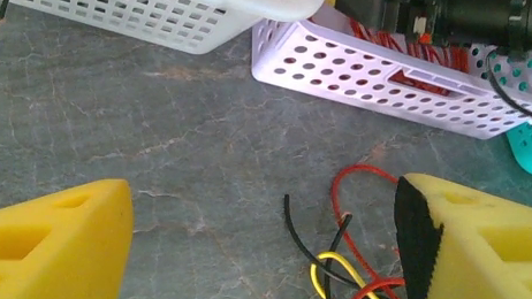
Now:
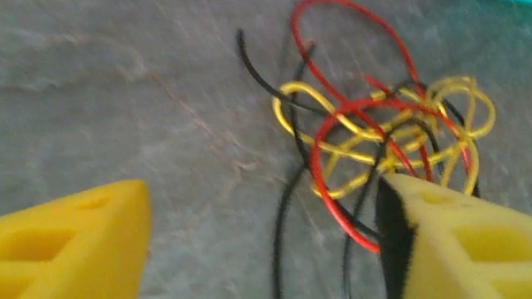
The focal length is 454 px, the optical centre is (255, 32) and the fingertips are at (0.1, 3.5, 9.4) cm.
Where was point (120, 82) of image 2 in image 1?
[183, 235]
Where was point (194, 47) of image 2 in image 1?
[246, 208]
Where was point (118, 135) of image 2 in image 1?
[177, 285]
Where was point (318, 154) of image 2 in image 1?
out of view
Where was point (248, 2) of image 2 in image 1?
[295, 168]
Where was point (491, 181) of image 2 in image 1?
out of view
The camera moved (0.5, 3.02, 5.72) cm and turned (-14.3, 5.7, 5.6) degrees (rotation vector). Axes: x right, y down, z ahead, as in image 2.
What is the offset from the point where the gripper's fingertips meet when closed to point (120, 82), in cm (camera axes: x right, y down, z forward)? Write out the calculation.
Match in image 1: (183, 235)
Lens distortion: small, but the shift is too small to rely on once the turn is undone
Depth ~ 21.0 cm
Right of the camera = (x - centre x) * depth / focal length = (120 - 255) * 21.0 / 454 = -6.2 cm
Down from the camera = (y - centre y) * depth / focal length = (82 - 32) * 21.0 / 454 = 2.3 cm
From the fingertips = (right, down, depth) - fingertips = (-6.2, 2.3, 21.0) - (0.1, 3.5, 9.4) = (-6.3, -1.2, 11.6) cm
Would the fingertips close on that exact spot? no
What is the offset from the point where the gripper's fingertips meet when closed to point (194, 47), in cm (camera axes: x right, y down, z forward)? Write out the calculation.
Match in image 1: (246, 208)
Lens distortion: small
Without the rotation = (246, 208) rotated by (14.3, -5.7, -5.6) degrees = (213, 90)
Shift in y = 90 - 47 = 43 px
Pixels from centre = 90 - 32 = 58 px
Depth = (focal length * move down - pixels from centre * move ahead) / shift = (454 * 3.02 - 58 * 5.72) / 43 = (1371.08 - 331.76) / 43 = 1039.32 / 43 = 24.2 cm
Right of the camera = (x - centre x) * depth / focal length = (194 - 255) * 24.2 / 454 = -3.3 cm
Down from the camera = (y - centre y) * depth / focal length = (47 - 32) * 24.2 / 454 = 0.8 cm
From the fingertips = (right, down, depth) - fingertips = (-3.3, 0.8, 24.2) - (0.1, 3.5, 9.4) = (-3.4, -2.7, 14.8) cm
Would the fingertips close on that exact spot? no
